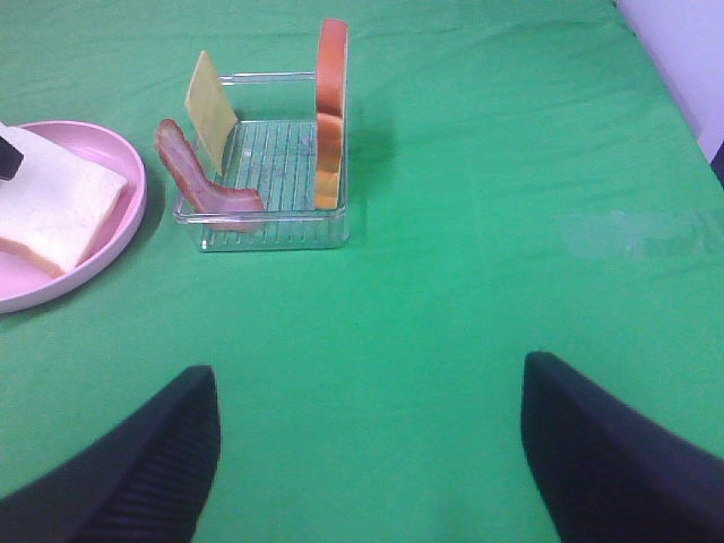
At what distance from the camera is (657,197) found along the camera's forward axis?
495 mm

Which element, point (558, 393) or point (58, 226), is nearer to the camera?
point (558, 393)

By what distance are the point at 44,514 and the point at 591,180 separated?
1.692 feet

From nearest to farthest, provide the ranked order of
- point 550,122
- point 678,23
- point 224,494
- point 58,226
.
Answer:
point 224,494 < point 58,226 < point 550,122 < point 678,23

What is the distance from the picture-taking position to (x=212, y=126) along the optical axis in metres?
0.521

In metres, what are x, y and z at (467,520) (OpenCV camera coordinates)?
(0.061, 0.155, 0.328)

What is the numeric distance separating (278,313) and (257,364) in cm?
4.4

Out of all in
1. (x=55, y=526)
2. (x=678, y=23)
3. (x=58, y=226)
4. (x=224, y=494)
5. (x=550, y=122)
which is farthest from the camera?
(x=678, y=23)

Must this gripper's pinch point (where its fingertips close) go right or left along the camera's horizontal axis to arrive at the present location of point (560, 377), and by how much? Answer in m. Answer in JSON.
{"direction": "right", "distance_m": 0.036}

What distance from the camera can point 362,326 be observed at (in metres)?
0.417

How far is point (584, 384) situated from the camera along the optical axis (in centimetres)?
10.2

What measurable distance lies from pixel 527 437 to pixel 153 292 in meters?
0.379

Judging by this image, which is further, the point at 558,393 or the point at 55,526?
the point at 558,393

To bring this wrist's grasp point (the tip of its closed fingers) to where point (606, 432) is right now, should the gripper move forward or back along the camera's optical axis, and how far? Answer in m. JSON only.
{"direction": "back", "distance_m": 0.035}

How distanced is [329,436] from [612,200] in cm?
31.7

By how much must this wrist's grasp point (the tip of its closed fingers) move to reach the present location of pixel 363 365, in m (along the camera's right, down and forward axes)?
(0.001, 0.049, 0.275)

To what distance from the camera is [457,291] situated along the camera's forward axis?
17.12 inches

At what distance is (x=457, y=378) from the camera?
1.268 feet

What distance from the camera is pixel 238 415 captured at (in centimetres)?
37.4

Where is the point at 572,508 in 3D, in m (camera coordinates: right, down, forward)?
(0.036, 0.044, 0.098)

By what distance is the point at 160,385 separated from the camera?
0.389m

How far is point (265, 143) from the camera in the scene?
557 millimetres

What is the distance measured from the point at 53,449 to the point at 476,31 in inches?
23.79

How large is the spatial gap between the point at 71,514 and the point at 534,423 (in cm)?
8.2

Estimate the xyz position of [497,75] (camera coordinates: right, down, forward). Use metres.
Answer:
(0.148, -0.193, 0.623)

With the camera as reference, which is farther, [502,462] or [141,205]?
[141,205]

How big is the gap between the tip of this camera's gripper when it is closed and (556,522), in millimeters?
43
